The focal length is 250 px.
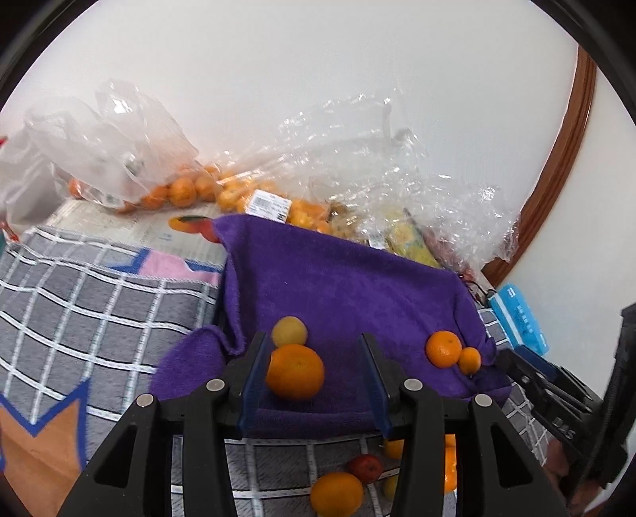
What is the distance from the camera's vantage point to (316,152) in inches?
11.96

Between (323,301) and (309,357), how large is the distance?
95 mm

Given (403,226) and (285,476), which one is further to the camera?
(403,226)

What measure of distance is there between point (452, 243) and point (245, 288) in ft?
1.054

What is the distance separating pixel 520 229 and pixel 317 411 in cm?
70.1

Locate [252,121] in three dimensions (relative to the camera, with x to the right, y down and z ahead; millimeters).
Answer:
(-94, -235, 309)

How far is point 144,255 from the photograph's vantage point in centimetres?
19.9

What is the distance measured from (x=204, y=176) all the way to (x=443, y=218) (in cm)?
36.5

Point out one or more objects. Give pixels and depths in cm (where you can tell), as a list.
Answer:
- purple towel [350, 286]: 28.0 cm
- small yellowish fruit [289, 331]: 18.0 cm
- medium orange [444, 349]: 22.2 cm
- smaller orange [469, 361]: 22.7 cm
- blue box [519, 318]: 31.1 cm
- grey checked blanket [80, 302]

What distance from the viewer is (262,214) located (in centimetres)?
30.4

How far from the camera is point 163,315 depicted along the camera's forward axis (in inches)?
6.55

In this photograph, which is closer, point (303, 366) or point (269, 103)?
point (303, 366)

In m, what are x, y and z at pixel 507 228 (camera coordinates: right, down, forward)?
(0.422, -0.105, 0.405)

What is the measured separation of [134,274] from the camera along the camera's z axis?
18.1 cm

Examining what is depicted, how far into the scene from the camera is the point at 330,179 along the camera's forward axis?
0.324 m

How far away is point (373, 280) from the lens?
304mm

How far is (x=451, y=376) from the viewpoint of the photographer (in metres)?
0.227

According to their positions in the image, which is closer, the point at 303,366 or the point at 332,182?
the point at 303,366
